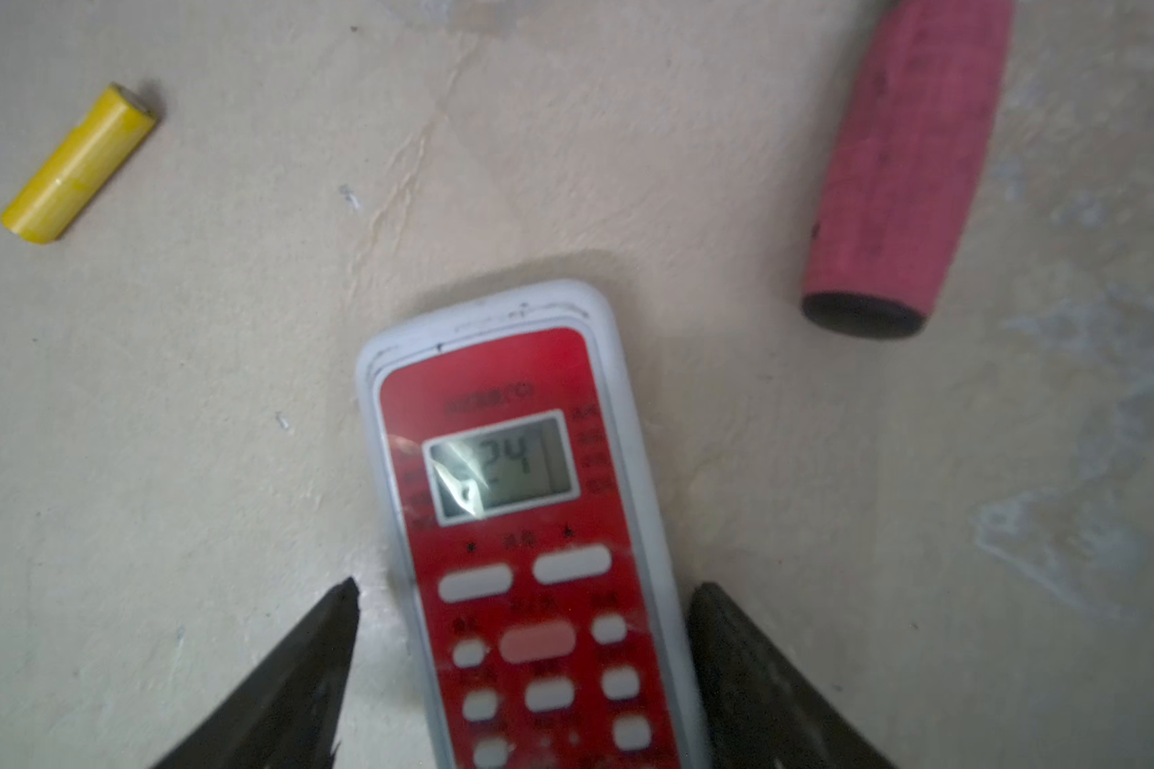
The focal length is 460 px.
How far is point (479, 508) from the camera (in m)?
0.085
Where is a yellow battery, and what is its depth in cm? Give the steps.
Position in the image: (119, 121)
Edges: (21, 237), (136, 99)
Span in pixels = √((136 − 21)² + (237 − 99)²) = 180 px
Real span ≈ 4.4 cm
Depth = focal length × real span / span in pixels = 460 × 4.4 / 180 = 11.2 cm
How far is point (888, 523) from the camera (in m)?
0.093
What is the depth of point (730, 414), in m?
0.097
